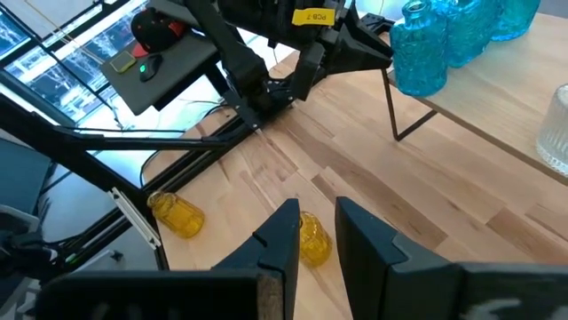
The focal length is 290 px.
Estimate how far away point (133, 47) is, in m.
1.211
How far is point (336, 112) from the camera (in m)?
0.628
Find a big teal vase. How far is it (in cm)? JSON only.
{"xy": [419, 36], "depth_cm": 31.7}
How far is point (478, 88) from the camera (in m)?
0.346
